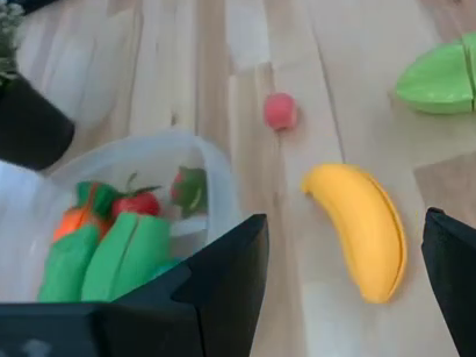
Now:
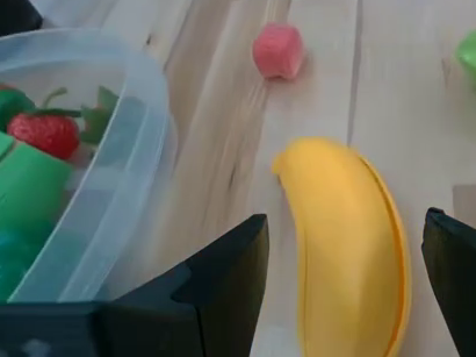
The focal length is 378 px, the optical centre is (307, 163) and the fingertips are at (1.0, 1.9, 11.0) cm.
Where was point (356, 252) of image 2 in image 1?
[372, 230]
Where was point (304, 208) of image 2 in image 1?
[335, 207]
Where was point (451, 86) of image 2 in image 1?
[395, 108]
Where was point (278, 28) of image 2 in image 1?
[277, 98]
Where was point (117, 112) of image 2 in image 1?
[208, 180]
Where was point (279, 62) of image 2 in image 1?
[284, 119]
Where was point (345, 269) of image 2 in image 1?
[367, 241]
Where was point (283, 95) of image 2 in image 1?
[291, 139]
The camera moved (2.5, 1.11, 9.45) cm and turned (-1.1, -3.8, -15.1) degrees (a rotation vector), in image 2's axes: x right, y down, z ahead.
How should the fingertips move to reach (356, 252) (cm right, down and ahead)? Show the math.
In image 1: (372, 230)
Lens distortion: small
Without the rotation = (372, 230) rotated by (1.1, 3.8, 15.1) degrees = (379, 241)
Disparity in x = 379 - 356 = 23 px
Pixels from centre = 379 - 307 = 72 px
Depth = (focal length * move right - pixels from centre * move ahead) / disparity = (378 * 2.5 - 72 * 9.45) / 23 = (945 - 680.4) / 23 = 264.6 / 23 = 11.5 cm
Right of the camera = (x - centre x) * depth / focal length = (356 - 307) * 11.5 / 378 = 1.5 cm
Down from the camera = (y - centre y) * depth / focal length = (252 - 163) * 11.5 / 378 = 2.7 cm
Offset = (right, down, depth) - fingertips = (1.5, 2.7, 11.5) - (1.0, 1.9, 11.0) = (0.5, 0.8, 0.5) cm
Is that point where the fingertips would close? yes
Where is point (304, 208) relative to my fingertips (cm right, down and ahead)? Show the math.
In image 1: (335, 207)
Lens distortion: small
Without the rotation = (335, 207) rotated by (1.1, 3.8, 15.1) degrees = (348, 209)
Disparity in x = 348 - 304 = 44 px
Pixels from centre = 348 - 307 = 41 px
Depth = (focal length * move right - pixels from centre * move ahead) / disparity = (378 * 2.5 - 41 * 9.45) / 44 = (945 - 387.45) / 44 = 557.55 / 44 = 12.7 cm
Right of the camera = (x - centre x) * depth / focal length = (304 - 307) * 12.7 / 378 = -0.1 cm
Down from the camera = (y - centre y) * depth / focal length = (208 - 163) * 12.7 / 378 = 1.5 cm
Offset = (right, down, depth) - fingertips = (-0.1, 1.5, 12.7) - (1.0, 1.9, 11.0) = (-1.1, -0.4, 1.7) cm
Is that point where the fingertips would close? no
